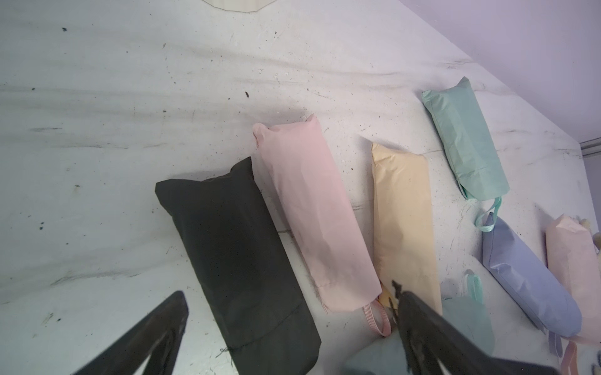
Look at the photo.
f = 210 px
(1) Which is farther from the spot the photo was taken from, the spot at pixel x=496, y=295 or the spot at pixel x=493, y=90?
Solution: spot at pixel x=493, y=90
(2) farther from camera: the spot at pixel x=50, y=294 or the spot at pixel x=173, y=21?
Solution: spot at pixel x=173, y=21
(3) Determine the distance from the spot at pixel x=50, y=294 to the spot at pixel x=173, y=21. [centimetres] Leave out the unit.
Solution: 24.4
